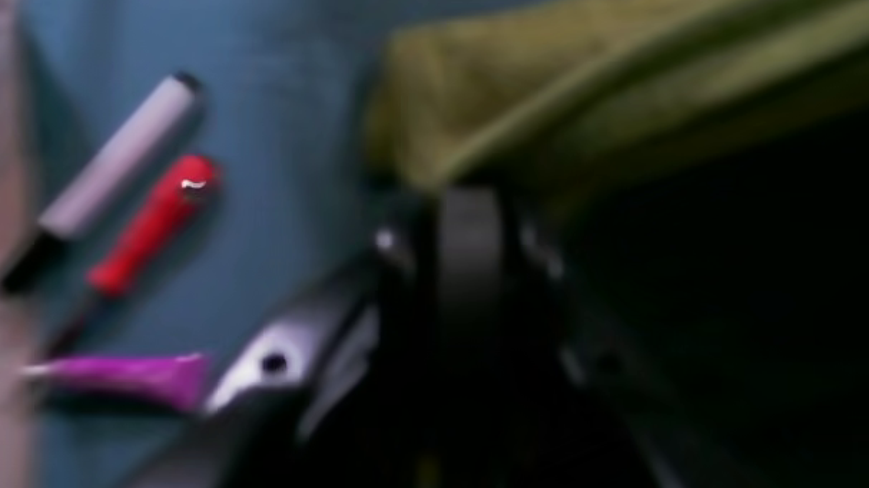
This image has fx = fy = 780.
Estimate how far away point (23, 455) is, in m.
0.35
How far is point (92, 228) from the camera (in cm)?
38.0
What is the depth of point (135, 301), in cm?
36.1
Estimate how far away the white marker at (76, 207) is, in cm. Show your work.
Physical span: about 13.8 cm
Edges: (0, 291), (194, 78)
Apparent span = sqrt((194 - 0)^2 + (291 - 78)^2) = 288 px
Depth = focal length * physical span / apparent span = 780 * 13.8 / 288 = 37.4 cm
